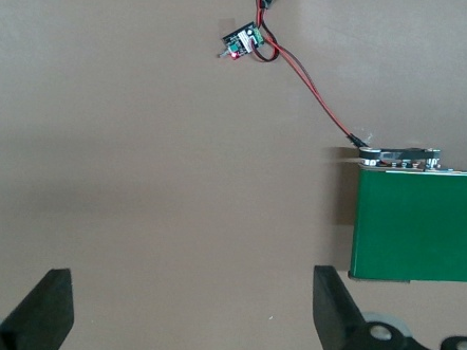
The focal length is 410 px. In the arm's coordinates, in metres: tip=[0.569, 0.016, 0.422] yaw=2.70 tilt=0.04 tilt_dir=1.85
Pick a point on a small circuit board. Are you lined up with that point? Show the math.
Small circuit board: at (246, 38)
Going straight down, the gripper lands at: (207, 131)
Offset right in the image ≈ 0.057 m
Offset up in the image ≈ 0.129 m
Image right, in the arm's axes = (cos(yaw), sin(yaw)) = (cos(2.70), sin(2.70)) = (-0.904, 0.427)
Image up, in the arm's axes = (-sin(yaw), cos(yaw)) = (-0.427, -0.904)
Move = offset right × image right + offset up × image up = 0.057 × (-0.904, 0.427) + 0.129 × (-0.427, -0.904) = (-0.107, -0.092) m
New position = tip + move = (0.569, 0.016) + (-0.107, -0.092) = (0.462, -0.076) m
Distance to move = √((-0.107)² + (-0.092)²) = 0.141 m
Lined up (within 0.02 m)? 0.141 ≥ 0.02, so no
